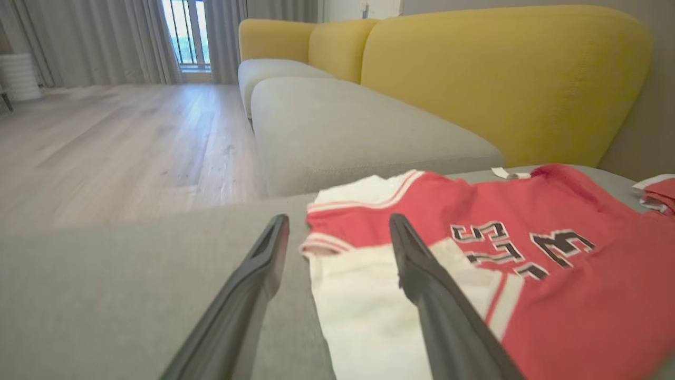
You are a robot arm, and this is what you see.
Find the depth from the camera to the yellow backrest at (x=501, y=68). About 66.5 centimetres
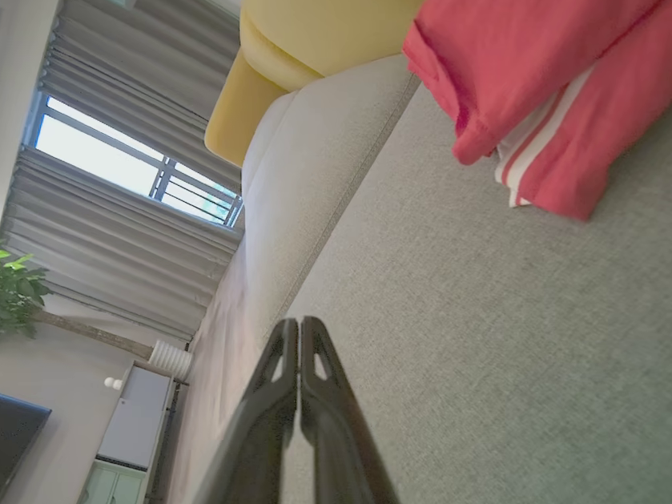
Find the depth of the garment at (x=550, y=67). About 17.6 centimetres
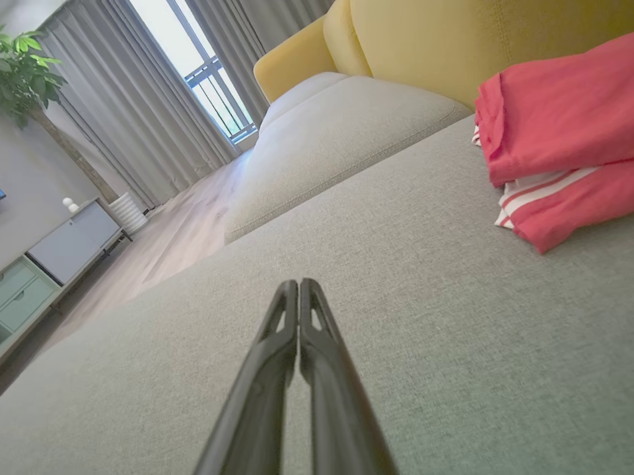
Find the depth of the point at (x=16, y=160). About 254.7 centimetres
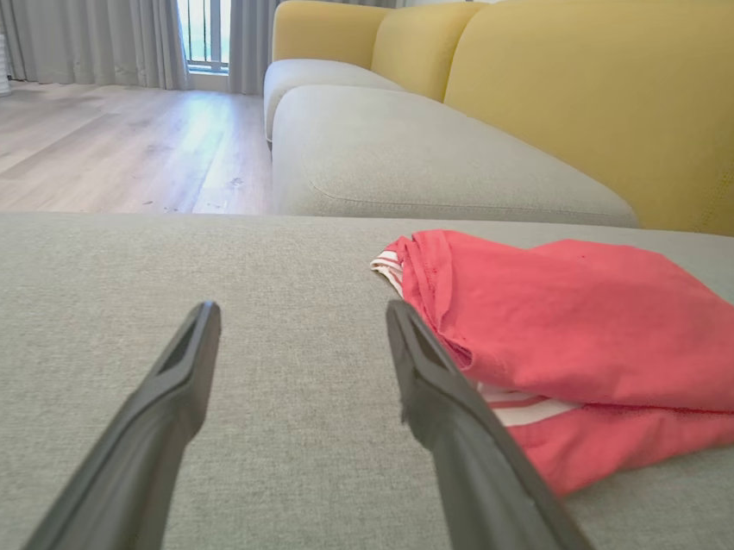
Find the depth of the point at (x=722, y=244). About 51.2 centimetres
